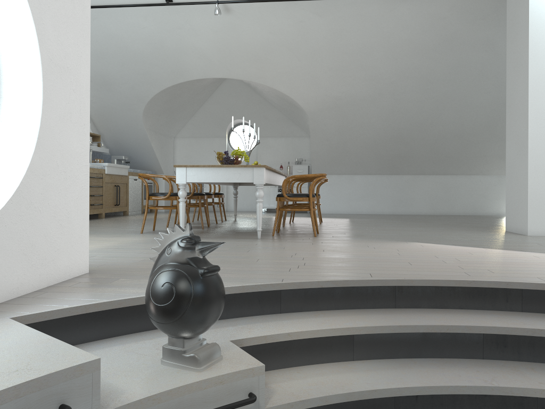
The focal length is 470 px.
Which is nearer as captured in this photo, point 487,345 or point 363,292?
point 487,345

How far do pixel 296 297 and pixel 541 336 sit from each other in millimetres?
1273

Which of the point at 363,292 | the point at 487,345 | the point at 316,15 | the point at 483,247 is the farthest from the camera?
the point at 316,15

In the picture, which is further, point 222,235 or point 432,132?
point 432,132

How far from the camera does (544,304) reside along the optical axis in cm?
271

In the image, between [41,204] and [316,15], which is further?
[316,15]

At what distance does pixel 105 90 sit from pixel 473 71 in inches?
274

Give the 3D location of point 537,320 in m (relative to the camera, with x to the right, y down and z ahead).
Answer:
(1.44, 0.71, 2.57)

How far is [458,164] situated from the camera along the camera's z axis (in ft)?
34.2

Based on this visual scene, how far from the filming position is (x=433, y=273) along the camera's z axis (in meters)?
3.02

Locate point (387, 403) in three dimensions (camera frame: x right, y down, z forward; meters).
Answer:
(0.51, 0.94, 2.08)

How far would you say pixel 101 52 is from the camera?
8.61 metres

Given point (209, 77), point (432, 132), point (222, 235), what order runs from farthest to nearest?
point (432, 132) > point (209, 77) > point (222, 235)

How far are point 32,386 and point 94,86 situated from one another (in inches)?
349

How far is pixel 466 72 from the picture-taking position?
8.41m

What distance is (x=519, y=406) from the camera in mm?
2100

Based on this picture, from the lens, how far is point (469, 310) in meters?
2.78

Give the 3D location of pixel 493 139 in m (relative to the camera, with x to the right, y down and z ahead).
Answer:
(4.56, -1.04, 9.73)

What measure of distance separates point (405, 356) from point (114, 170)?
25.0 feet

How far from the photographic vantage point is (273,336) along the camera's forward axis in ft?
7.49

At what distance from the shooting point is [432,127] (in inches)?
377

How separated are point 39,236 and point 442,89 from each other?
7961 millimetres

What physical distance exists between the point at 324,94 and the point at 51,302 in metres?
7.55
